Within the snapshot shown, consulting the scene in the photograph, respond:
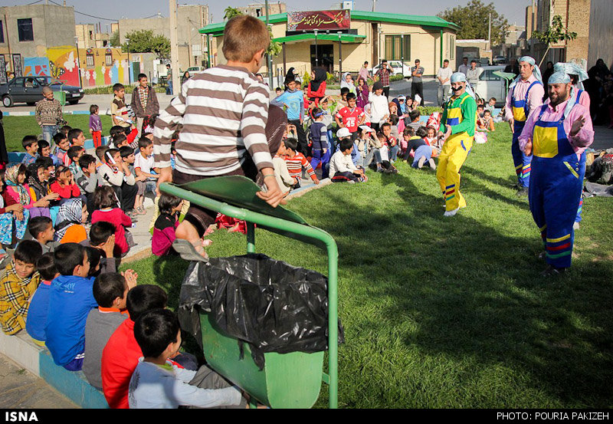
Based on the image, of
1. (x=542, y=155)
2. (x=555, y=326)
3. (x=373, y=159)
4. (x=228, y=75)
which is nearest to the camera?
(x=228, y=75)

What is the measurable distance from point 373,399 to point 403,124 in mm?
12063

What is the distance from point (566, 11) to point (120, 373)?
34074 millimetres

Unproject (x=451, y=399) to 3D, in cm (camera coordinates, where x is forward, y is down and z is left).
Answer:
(389, 125, -97)

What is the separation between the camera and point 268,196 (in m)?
2.95

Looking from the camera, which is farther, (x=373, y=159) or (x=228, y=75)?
(x=373, y=159)

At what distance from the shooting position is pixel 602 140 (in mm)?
15750

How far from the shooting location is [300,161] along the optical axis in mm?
10914

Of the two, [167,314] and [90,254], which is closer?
[167,314]

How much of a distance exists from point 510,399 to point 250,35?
9.43 feet

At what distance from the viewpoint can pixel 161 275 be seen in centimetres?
653

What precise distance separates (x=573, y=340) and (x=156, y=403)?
10.7 feet

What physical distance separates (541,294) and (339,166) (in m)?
6.30

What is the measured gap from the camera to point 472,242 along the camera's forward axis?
7320mm

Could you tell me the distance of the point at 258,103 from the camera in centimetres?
338

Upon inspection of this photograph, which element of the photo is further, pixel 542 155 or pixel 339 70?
pixel 339 70

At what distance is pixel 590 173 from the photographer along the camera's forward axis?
10570 mm

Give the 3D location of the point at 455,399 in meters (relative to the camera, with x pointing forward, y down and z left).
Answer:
(3.89, 1.25, -0.99)

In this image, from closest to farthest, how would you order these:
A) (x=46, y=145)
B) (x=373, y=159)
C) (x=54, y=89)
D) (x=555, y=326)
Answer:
(x=555, y=326) → (x=46, y=145) → (x=373, y=159) → (x=54, y=89)

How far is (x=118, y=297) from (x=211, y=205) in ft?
5.20

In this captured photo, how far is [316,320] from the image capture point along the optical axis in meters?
3.09

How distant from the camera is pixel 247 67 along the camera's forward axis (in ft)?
11.6

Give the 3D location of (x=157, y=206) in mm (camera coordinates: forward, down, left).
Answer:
(7602, -70, 1942)
